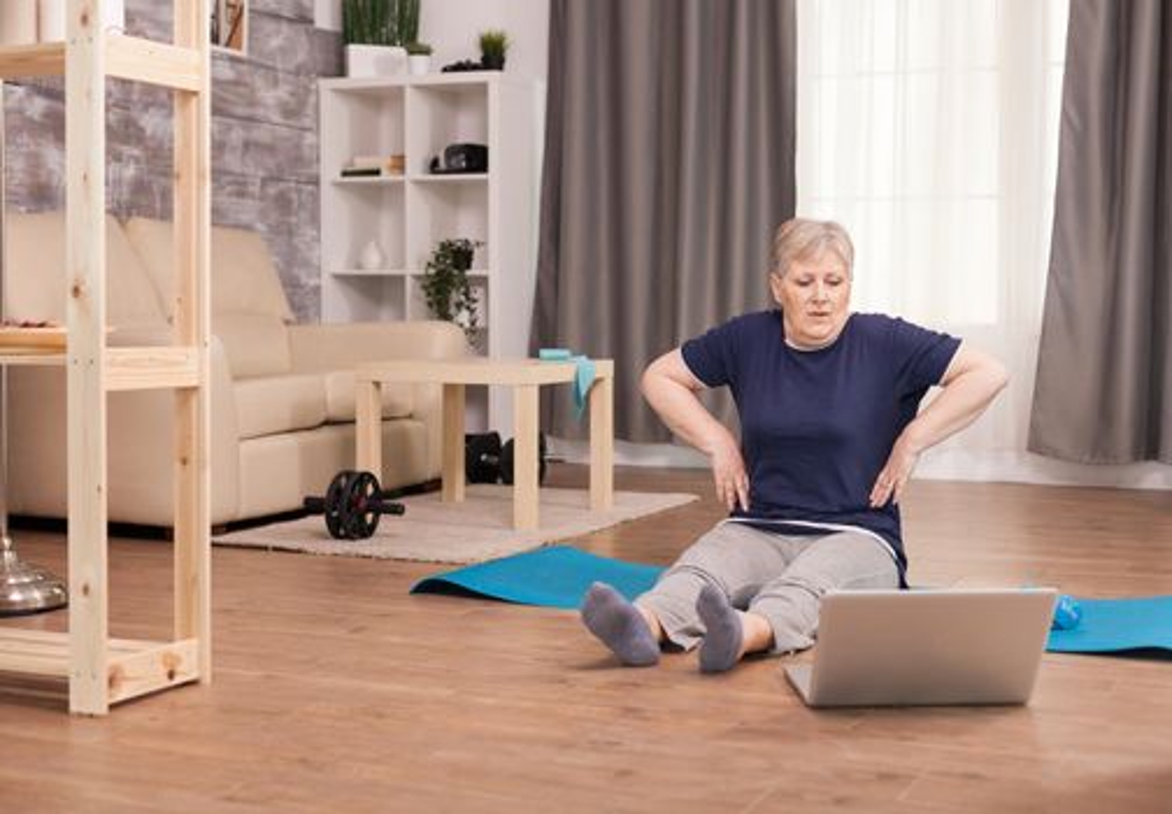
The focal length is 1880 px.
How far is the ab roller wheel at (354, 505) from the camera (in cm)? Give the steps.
Edges: (331, 480), (376, 530)
Physical size ≈ 16.8 cm
Size in pixels = √((376 − 331)² + (530 − 480)²) = 67 px
Depth = focal length × physical size / size in pixels = 1880 × 16.8 / 67 = 471.4 cm
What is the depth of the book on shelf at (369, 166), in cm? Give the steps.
Edges: (343, 166), (405, 164)
Physical size ≈ 23.3 cm
Size in pixels = √((405 − 343)² + (166 − 164)²) = 62 px
Depth = focal length × physical size / size in pixels = 1880 × 23.3 / 62 = 706.5 cm
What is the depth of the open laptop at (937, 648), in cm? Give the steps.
Edges: (785, 665), (1042, 660)
Physical size ≈ 37.7 cm
Size in pixels = √((1042 − 785)² + (665 − 660)²) = 257 px
Depth = focal length × physical size / size in pixels = 1880 × 37.7 / 257 = 275.8 cm
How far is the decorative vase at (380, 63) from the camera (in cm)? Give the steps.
Edges: (344, 61), (408, 61)
Physical size ≈ 23.8 cm
Size in pixels = 408 − 344 = 64 px
Depth = focal length × physical size / size in pixels = 1880 × 23.8 / 64 = 699.1 cm
